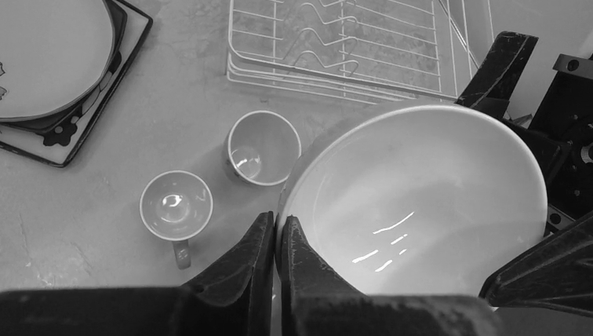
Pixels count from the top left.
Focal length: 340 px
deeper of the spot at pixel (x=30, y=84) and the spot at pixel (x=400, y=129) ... The spot at pixel (x=30, y=84)
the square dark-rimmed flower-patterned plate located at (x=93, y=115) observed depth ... 37.8 centimetres
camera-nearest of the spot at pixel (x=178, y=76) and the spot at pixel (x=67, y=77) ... The spot at pixel (x=67, y=77)
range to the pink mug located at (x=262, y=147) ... 43.6 centimetres
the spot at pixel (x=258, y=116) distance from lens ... 37.0 centimetres
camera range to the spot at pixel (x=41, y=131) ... 34.3 centimetres
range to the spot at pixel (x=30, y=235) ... 35.2 centimetres
